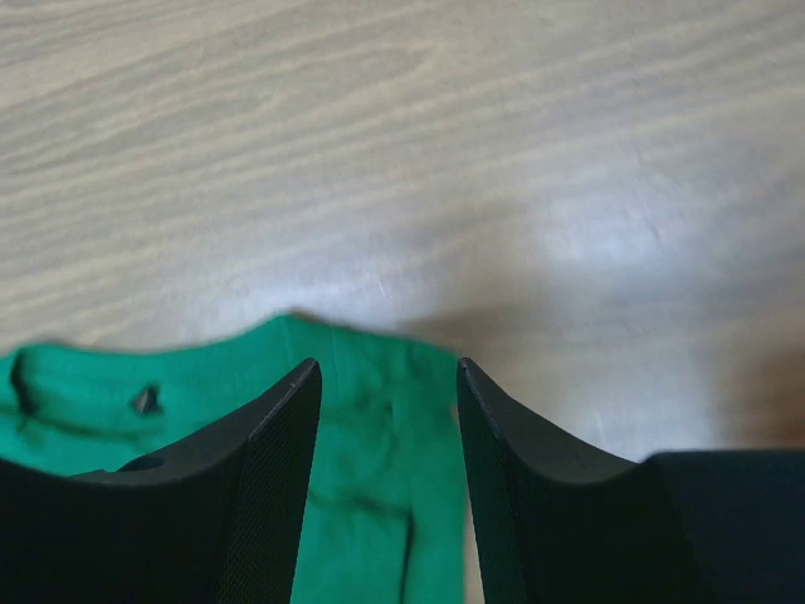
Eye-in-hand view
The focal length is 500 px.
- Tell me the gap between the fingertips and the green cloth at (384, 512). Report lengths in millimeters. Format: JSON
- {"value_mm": 93}
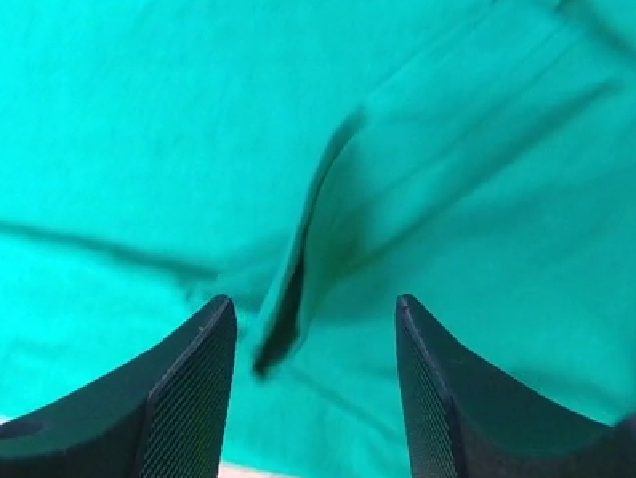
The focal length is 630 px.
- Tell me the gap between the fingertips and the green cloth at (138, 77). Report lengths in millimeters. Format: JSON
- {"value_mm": 150}
